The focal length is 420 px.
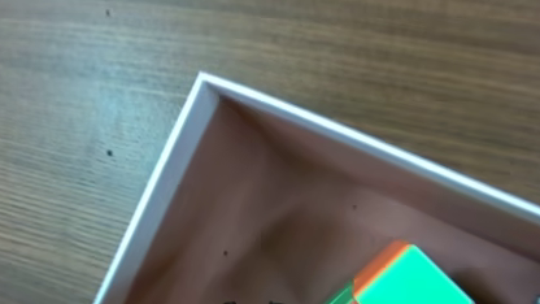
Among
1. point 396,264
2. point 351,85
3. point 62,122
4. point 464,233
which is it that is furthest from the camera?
point 62,122

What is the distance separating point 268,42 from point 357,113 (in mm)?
55

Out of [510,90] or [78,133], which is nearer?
[510,90]

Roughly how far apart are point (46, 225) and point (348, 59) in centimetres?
17.0

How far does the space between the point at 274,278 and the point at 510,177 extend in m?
0.108

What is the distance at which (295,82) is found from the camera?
199mm

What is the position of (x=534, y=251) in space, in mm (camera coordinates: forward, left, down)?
(146, -91, 34)

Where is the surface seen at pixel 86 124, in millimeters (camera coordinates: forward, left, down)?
(214, 95, -14)

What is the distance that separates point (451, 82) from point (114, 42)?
16.5 cm

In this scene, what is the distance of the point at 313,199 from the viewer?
0.612 ft

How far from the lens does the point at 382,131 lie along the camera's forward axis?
0.615ft

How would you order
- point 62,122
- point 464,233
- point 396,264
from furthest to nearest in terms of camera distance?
point 62,122 > point 464,233 > point 396,264

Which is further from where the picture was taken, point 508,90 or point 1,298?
point 1,298

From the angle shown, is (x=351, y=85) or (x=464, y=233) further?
(x=351, y=85)

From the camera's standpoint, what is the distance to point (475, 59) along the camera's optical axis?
187 millimetres

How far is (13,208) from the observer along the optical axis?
213mm

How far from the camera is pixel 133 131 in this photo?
0.685ft

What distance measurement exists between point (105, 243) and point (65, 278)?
0.027 m

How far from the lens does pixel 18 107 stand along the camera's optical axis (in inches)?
8.79

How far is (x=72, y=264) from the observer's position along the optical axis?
202mm

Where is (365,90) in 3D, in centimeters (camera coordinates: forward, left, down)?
(19.3, -4.3, -2.8)

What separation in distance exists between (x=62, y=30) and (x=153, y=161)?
0.304ft

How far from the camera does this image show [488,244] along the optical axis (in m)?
0.172
